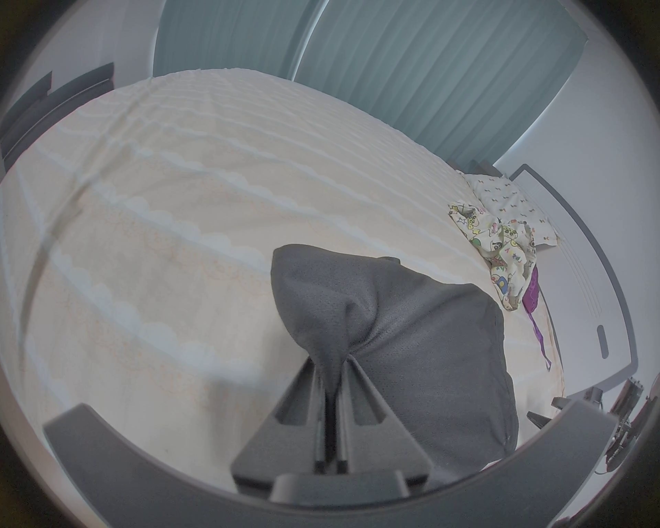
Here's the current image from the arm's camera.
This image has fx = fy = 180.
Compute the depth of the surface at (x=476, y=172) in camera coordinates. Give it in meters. 1.165
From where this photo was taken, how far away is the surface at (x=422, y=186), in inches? 15.7
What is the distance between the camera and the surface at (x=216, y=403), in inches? 2.9
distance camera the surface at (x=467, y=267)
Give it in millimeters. 275
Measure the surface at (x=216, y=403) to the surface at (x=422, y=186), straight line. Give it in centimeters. 52.0
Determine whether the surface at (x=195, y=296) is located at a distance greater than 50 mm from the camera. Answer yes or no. yes
